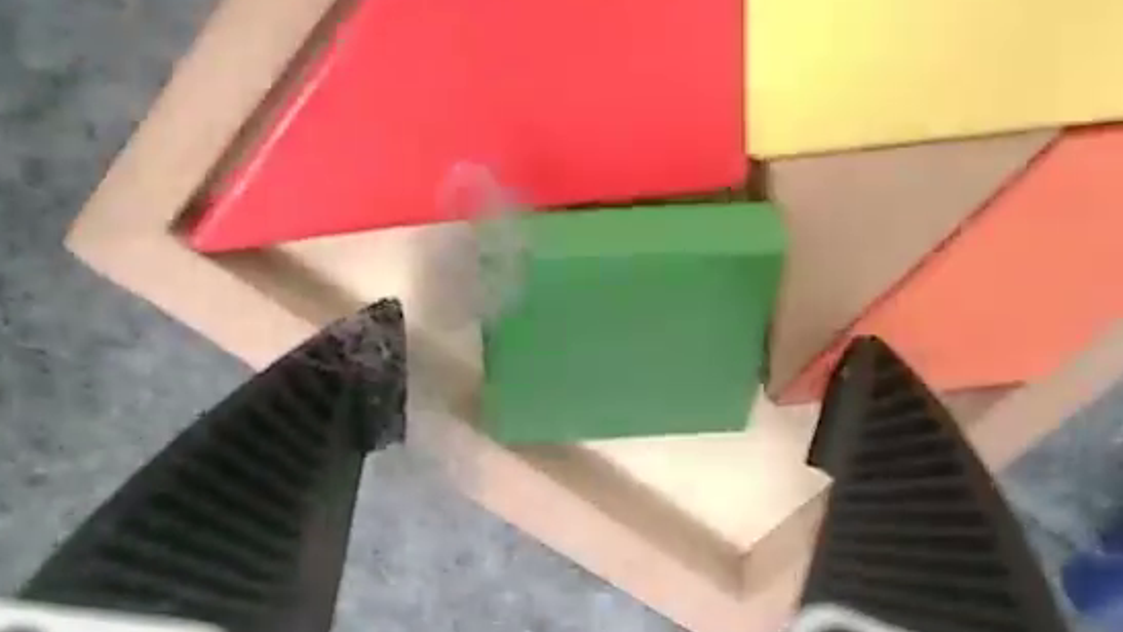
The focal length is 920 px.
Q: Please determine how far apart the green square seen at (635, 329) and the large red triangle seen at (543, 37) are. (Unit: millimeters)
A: 39 mm
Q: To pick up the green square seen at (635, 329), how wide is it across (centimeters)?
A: 3 cm
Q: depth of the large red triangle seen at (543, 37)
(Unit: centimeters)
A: 11 cm
